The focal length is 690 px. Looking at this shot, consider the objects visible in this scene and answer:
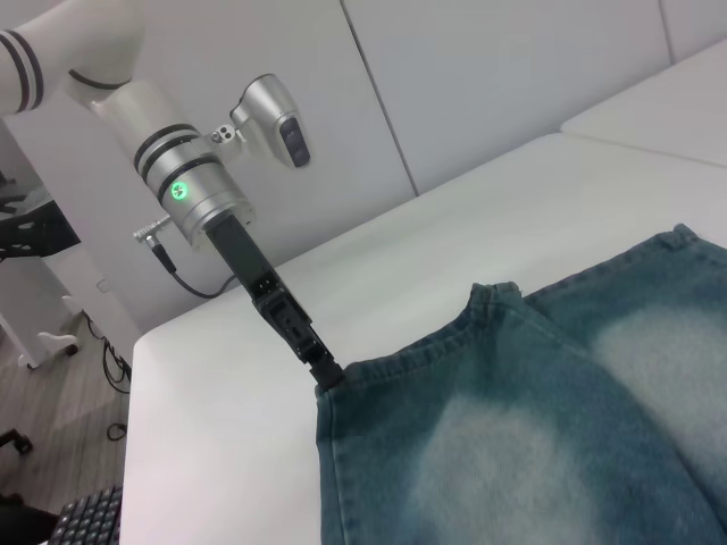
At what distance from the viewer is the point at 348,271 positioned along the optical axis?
768mm

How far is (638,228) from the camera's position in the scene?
593 millimetres

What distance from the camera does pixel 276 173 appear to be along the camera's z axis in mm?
840

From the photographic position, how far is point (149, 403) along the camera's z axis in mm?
680

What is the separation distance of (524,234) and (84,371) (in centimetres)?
270.2

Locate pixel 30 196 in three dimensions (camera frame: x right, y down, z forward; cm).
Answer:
(-97.3, -22.0, 198.1)

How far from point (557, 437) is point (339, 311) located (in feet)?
1.059

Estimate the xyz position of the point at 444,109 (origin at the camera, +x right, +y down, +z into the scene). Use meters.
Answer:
(0.093, -0.209, 0.873)

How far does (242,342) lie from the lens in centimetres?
71.7

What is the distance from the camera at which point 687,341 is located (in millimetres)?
441

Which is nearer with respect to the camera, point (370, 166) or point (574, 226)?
point (574, 226)

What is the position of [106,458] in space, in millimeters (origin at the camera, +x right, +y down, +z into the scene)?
(-843, 586, 2209)

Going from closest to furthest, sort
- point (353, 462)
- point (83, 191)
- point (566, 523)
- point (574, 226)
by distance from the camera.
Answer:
point (566, 523), point (353, 462), point (574, 226), point (83, 191)

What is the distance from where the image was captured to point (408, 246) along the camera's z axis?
76.1 cm

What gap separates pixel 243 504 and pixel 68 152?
0.478 metres

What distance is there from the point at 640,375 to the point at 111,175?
0.609m

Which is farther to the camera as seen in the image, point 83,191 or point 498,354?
point 83,191

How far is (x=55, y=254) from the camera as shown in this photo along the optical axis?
5.929ft

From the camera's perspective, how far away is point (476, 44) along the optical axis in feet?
2.795

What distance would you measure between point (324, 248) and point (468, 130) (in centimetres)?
24.3

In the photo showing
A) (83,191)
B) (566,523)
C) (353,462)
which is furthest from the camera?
(83,191)

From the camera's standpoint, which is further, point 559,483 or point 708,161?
point 708,161

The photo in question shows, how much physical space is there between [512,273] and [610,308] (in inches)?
4.78
